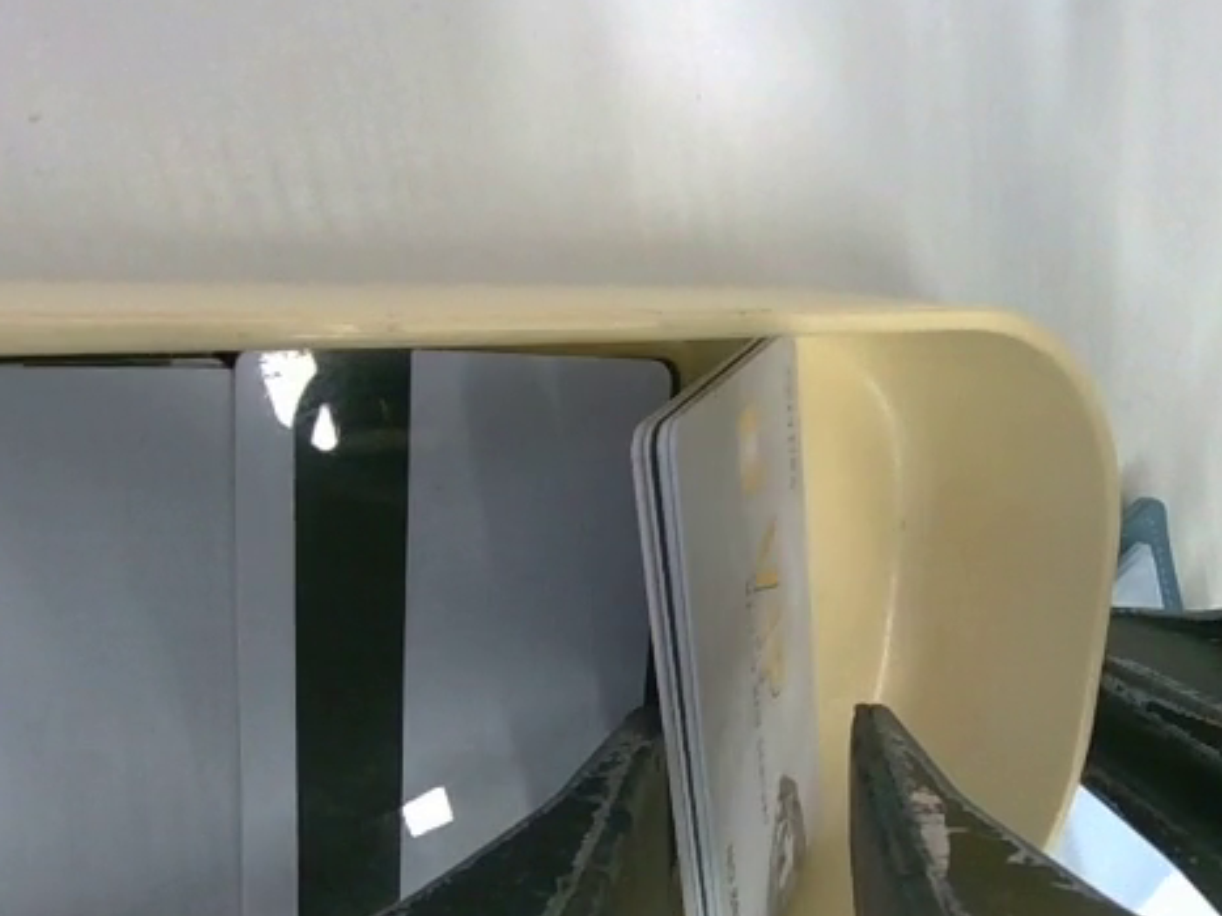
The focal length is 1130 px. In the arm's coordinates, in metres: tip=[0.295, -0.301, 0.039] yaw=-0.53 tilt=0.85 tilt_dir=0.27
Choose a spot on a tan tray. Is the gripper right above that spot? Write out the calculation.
Tan tray: at (961, 464)
Spot straight below the gripper: (759, 728)
Error right in the picture ≈ 0.047 m
Error up in the picture ≈ 0.027 m
Picture right, in the arm's axes = (cos(yaw), sin(yaw)) = (cos(-0.53), sin(-0.53)) = (0.863, -0.506)
Picture up, in the arm's axes = (-sin(yaw), cos(yaw)) = (0.506, 0.863)
Move = error right × picture right + error up × picture up = 0.047 × (0.863, -0.506) + 0.027 × (0.506, 0.863) = (0.054, 0.000) m
Target = tip + move = (0.295, -0.301) + (0.054, 0.000) = (0.349, -0.301) m
Length of the move = √(0.054² + 0.000²) = 0.054 m
Lined up (within 0.02 m)? 0.054 ≥ 0.02, so no
